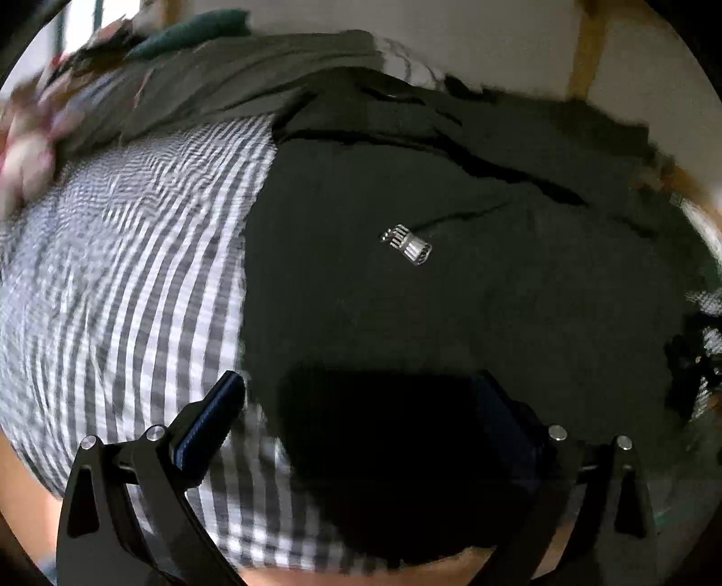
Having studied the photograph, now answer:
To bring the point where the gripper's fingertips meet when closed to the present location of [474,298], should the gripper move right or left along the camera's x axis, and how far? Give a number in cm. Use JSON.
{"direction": "right", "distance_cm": 6.2}

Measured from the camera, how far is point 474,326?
0.428ft

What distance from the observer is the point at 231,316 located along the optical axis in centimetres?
14.1

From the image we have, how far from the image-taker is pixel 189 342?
0.411 feet

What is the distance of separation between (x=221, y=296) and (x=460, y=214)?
16.2 cm

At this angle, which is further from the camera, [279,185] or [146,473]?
[279,185]

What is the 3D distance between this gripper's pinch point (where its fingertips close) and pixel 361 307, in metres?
0.031

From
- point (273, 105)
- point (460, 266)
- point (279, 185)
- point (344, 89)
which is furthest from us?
point (273, 105)

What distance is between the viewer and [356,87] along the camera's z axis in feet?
0.863

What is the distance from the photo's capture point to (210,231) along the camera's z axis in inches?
7.13

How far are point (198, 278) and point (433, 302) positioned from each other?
0.442ft

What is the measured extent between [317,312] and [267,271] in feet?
0.130

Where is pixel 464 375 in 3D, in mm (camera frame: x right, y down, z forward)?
(47, 34, 115)

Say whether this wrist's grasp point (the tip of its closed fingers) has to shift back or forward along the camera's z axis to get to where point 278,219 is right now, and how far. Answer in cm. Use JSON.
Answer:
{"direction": "forward", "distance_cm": 3.8}

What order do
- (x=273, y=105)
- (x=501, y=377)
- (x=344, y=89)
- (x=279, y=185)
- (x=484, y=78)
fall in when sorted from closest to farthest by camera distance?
(x=501, y=377) < (x=279, y=185) < (x=344, y=89) < (x=273, y=105) < (x=484, y=78)

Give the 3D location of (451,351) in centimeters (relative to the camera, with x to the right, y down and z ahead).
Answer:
(4.3, 2.4, 12.2)

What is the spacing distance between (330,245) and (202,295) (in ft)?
0.260

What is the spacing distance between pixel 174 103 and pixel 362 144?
0.351 metres

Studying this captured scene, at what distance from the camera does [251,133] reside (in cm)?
32.4

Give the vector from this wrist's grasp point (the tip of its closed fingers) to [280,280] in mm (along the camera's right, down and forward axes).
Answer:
(-40, -45, 12)

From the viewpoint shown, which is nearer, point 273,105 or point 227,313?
point 227,313

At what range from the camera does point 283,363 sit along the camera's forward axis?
0.119 metres

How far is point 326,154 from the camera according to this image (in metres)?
0.208

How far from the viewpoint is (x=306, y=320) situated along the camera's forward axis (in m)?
0.130

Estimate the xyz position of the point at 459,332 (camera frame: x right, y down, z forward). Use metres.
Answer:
(0.049, 0.016, 0.128)

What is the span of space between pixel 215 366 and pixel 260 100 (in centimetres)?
44.6

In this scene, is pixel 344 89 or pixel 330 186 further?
pixel 344 89
